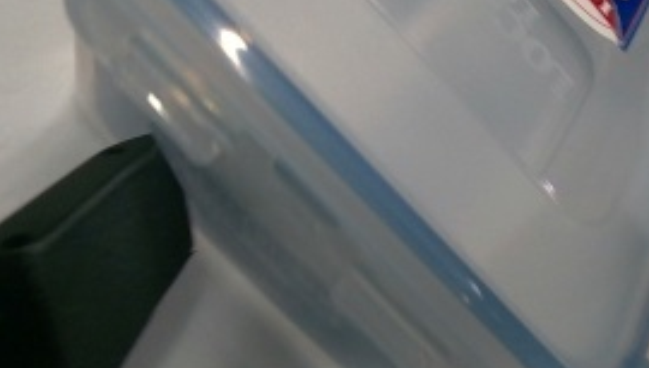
(1) How far apart, point to point, are the surface at (251,366) and the surface at (106,138)?
a. 0.063 meters
b. 0.095 meters
c. 0.145 meters
Solution: a.
(2) Is the distance from the camera to the surface at (296,361) smaller than the distance from the camera to the surface at (75,359)?
a. No
b. Yes
Solution: a.
(3) Estimate the distance from the camera to the surface at (328,203).
a. 0.068 meters
b. 0.032 meters
Solution: a.
(4) What is the distance between the camera and the surface at (106,138)?
a. 0.128 meters
b. 0.243 meters
c. 0.461 meters
d. 0.875 meters
Solution: a.
(5) Which is farther from the spot the photo was taken from, the surface at (217,196) or the surface at (63,104)?
a. the surface at (63,104)
b. the surface at (217,196)
Solution: a.
(6) distance from camera to the surface at (251,366)?
a. 0.123 meters
b. 0.022 meters
c. 0.069 meters
d. 0.039 meters
Solution: a.
(7) If you stretched a string from the surface at (328,203) straight to the surface at (296,361), how long would it be?
a. 0.134 meters
b. 0.072 meters
Solution: b.
